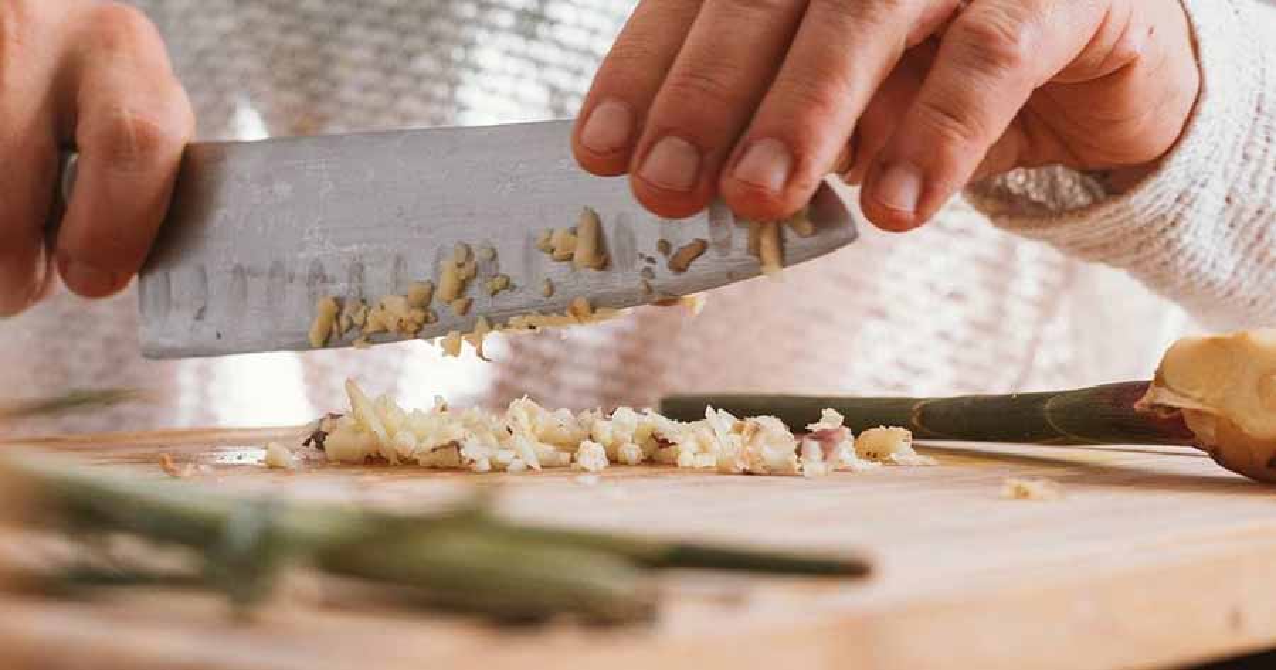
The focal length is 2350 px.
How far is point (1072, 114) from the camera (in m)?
0.64
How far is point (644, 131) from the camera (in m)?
0.50
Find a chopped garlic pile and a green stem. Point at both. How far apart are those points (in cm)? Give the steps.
Chopped garlic pile: at (593, 441), depth: about 53.8 cm
Green stem: at (967, 415), depth: about 57.0 cm
Offset across the image: about 9.0 cm
Depth offset = 57.0 - 53.8 = 3.2 cm
Distance = sqrt(offset across the image^2 + depth offset^2) = sqrt(9.0^2 + 3.2^2) = 9.6 cm
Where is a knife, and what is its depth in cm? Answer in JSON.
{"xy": [404, 234], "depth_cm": 56.3}
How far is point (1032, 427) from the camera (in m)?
0.55
